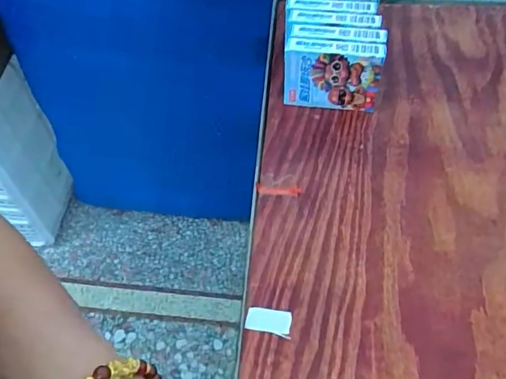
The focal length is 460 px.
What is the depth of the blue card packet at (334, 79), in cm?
45.2
